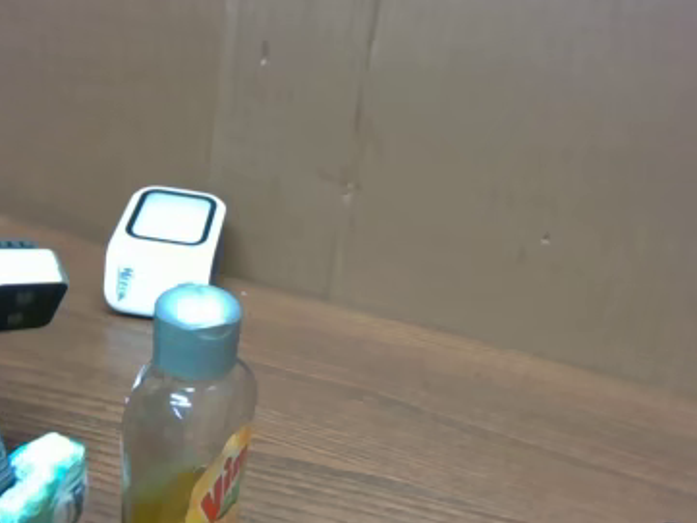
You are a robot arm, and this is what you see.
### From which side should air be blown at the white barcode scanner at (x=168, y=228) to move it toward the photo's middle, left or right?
Left.

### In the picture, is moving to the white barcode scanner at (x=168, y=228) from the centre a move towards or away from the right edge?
Away from.

